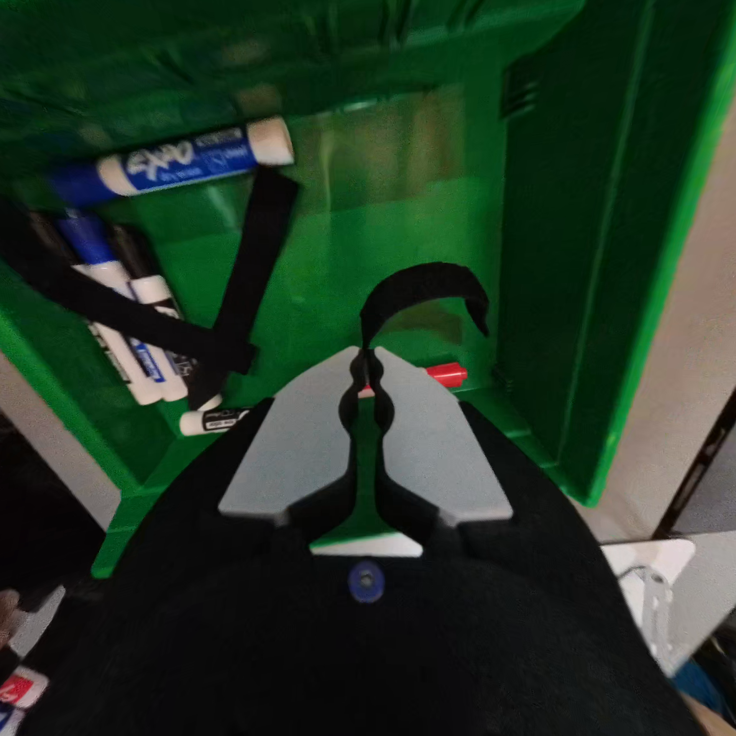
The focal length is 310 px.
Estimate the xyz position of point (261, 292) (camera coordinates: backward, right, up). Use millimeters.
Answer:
(-192, -66, 47)

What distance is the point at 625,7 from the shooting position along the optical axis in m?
0.09

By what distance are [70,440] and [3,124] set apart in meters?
0.23

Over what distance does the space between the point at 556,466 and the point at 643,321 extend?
10.1cm

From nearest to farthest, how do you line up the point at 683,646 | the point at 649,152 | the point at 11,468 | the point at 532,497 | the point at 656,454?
the point at 532,497, the point at 649,152, the point at 656,454, the point at 11,468, the point at 683,646

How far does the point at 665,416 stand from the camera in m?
0.27

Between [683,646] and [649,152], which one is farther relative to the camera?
[683,646]

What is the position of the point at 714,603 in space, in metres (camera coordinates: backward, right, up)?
(-0.435, 0.488, -0.332)

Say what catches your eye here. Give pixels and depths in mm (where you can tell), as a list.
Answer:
- red cap (446, 374)
- black strap (422, 286): 136 mm
- green bin (597, 278): 127 mm
- loose blue marker (187, 161): 148 mm

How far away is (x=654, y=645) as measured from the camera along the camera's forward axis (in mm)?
312

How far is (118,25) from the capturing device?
7.7cm

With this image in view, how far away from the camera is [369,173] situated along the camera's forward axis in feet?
0.56

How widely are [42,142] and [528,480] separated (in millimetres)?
217

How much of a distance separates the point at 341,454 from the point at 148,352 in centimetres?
18.1

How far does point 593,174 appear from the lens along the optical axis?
0.12 metres

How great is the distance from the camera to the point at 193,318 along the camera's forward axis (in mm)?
206

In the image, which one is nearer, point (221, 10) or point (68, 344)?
point (221, 10)

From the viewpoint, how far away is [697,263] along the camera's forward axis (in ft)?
0.67
